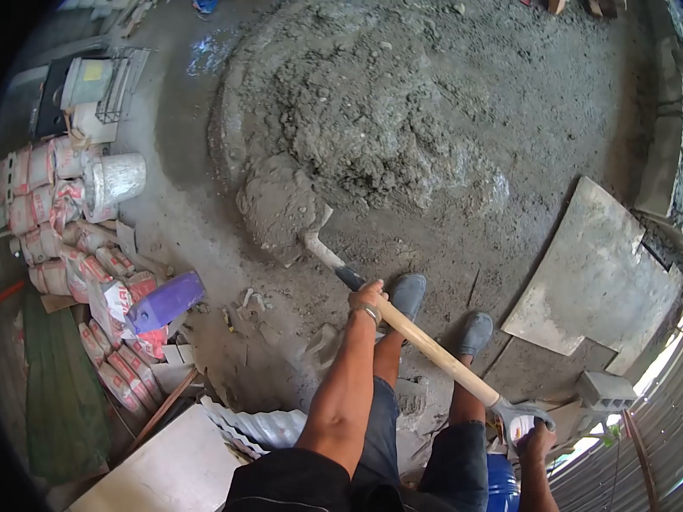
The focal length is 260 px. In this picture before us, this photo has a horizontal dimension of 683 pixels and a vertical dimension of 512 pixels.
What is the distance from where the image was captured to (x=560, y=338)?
0.739m

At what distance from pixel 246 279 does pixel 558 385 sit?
1.569 m

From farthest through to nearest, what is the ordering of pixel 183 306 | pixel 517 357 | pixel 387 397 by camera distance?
pixel 183 306 → pixel 517 357 → pixel 387 397

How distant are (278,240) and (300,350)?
611mm

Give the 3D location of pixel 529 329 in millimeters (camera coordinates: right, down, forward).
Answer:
(699, 276, 773)

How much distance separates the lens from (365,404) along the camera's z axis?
35.3cm

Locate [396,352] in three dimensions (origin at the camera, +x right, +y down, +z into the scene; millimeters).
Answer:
(154, 279, 710)

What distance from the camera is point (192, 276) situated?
119.4cm

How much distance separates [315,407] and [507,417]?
402 millimetres

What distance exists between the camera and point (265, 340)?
118.9cm

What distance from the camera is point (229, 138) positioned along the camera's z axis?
2.568ft

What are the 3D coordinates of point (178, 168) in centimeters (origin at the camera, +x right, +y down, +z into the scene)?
(-82.4, -43.6, 107.5)

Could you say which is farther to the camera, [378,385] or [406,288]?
[406,288]

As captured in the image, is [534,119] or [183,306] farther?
[183,306]

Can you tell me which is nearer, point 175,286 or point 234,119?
point 234,119

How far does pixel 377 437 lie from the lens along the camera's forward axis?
1.443ft

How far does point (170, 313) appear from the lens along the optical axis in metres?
1.027

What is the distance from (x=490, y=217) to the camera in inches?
28.76

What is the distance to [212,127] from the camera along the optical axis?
85.7cm

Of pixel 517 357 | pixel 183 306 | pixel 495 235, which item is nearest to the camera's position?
pixel 495 235

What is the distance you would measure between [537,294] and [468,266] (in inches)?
11.49

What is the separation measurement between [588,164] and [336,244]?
0.945 m

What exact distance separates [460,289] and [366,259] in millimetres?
346
